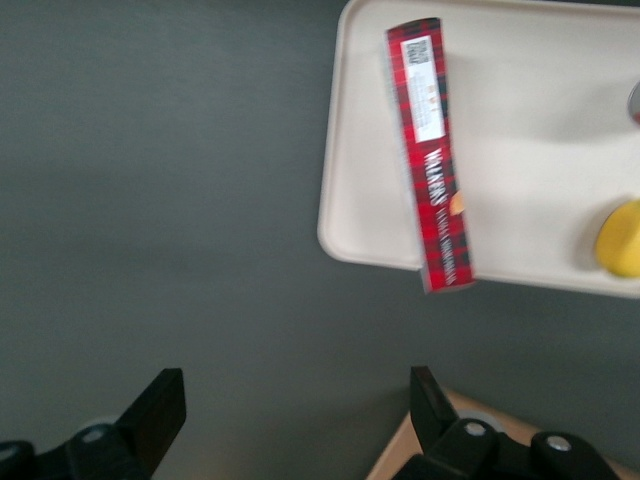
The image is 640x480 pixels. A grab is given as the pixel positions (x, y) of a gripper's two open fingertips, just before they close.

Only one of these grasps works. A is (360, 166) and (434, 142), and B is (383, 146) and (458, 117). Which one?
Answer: B

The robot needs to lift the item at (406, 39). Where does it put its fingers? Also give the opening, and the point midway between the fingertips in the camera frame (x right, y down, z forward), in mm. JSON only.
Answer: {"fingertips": [[389, 170], [460, 155]], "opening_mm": 59, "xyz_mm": [85, -68, 323]}

